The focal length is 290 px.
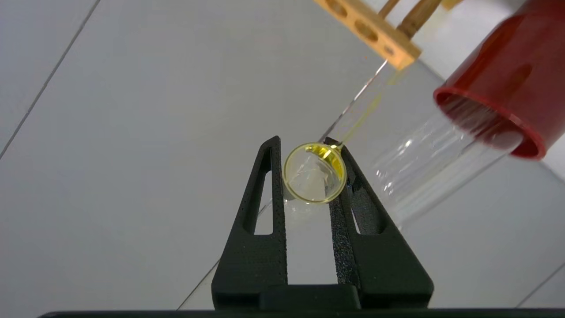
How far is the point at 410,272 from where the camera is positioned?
0.227 ft

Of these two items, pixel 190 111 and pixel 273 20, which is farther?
pixel 190 111

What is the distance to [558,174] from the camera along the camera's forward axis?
41.2cm

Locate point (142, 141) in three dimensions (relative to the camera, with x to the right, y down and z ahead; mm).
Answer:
(-220, -25, 455)

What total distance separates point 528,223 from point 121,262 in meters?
0.66

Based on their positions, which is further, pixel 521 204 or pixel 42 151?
pixel 42 151

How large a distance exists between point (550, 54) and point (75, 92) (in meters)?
0.56

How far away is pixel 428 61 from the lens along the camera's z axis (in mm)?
392

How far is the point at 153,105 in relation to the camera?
44.6 centimetres

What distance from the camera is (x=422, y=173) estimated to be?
43.3 cm

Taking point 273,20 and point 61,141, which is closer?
point 273,20

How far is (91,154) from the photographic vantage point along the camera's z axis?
1.517ft

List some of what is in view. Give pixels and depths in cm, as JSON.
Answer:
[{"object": "dark red cup", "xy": [498, 88], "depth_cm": 17.4}]

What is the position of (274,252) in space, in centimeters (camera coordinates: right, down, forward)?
(-0.1, 2.6, 7.7)

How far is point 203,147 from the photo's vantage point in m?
0.45

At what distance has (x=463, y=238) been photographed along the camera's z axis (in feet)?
1.46

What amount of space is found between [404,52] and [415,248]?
357 mm

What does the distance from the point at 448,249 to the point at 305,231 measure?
22.8 centimetres
